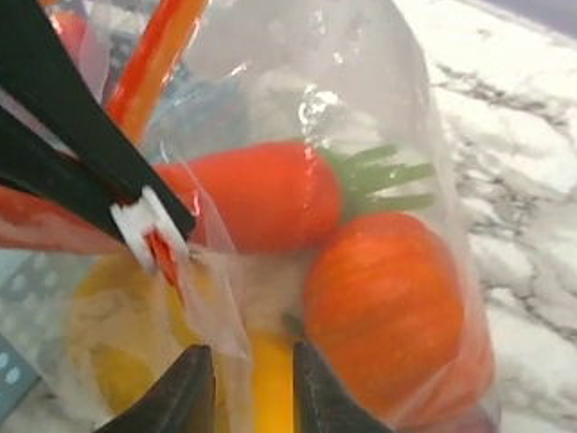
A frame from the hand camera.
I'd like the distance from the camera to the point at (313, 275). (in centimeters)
about 24.7 centimeters
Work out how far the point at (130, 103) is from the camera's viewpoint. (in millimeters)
about 148 millimeters
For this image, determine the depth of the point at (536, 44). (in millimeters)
about 520 millimeters
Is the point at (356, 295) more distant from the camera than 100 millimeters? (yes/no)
yes
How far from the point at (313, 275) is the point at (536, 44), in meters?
about 0.353 meters
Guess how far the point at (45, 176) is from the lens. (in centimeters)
about 12.9 centimeters
